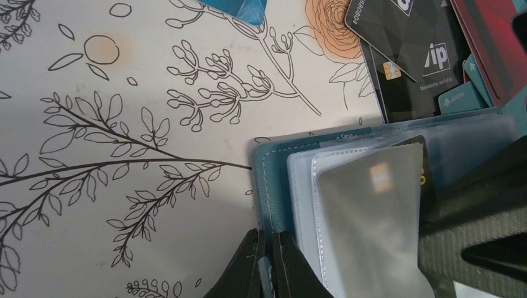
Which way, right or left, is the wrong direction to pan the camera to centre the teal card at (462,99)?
left
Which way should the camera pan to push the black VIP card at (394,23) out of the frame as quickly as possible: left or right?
left
